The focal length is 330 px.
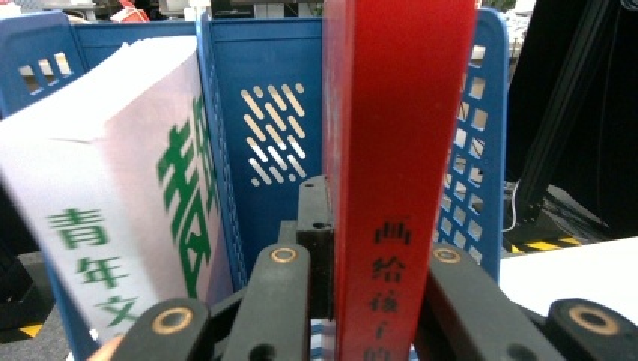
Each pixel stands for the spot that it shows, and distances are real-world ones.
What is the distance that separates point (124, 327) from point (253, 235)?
0.234m

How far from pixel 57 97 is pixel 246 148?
0.642 feet

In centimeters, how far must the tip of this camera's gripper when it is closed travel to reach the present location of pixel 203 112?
8.4

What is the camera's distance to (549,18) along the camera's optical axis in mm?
1147

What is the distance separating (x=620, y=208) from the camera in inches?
46.45

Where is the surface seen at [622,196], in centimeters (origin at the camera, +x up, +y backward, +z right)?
(-5.7, -116.3, 109.9)

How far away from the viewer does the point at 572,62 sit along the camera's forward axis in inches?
44.87

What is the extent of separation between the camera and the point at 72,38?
0.652 feet

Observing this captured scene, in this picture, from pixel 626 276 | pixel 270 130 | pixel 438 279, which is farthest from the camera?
pixel 626 276

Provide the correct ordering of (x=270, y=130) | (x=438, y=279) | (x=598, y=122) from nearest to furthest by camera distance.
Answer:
1. (x=438, y=279)
2. (x=270, y=130)
3. (x=598, y=122)

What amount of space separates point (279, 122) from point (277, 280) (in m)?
0.211

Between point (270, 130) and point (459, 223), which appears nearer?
point (459, 223)

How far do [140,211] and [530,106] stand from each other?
61.05 inches

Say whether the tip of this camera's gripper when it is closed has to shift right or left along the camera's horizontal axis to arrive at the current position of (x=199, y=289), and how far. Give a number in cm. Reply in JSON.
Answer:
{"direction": "left", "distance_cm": 5.0}

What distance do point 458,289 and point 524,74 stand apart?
4.893ft

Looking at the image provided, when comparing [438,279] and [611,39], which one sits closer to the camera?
[438,279]

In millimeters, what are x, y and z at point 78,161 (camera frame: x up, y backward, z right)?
(3, -55, -41)

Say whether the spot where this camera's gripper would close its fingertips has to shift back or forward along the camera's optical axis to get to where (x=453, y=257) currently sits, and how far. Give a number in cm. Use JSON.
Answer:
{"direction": "back", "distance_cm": 4.0}

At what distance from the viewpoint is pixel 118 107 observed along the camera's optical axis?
0.215 feet

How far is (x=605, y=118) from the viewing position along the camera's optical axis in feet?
3.729

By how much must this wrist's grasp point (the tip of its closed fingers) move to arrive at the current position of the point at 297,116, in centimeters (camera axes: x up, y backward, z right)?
(5.8, -15.2, -2.7)

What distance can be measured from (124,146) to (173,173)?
1.20 inches

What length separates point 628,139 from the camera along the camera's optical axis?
1096mm

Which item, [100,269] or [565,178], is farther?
[565,178]

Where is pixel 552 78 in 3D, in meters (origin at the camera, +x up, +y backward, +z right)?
(0.383, -1.216, 0.889)

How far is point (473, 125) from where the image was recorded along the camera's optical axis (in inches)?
8.47

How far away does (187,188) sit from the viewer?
10.6 centimetres
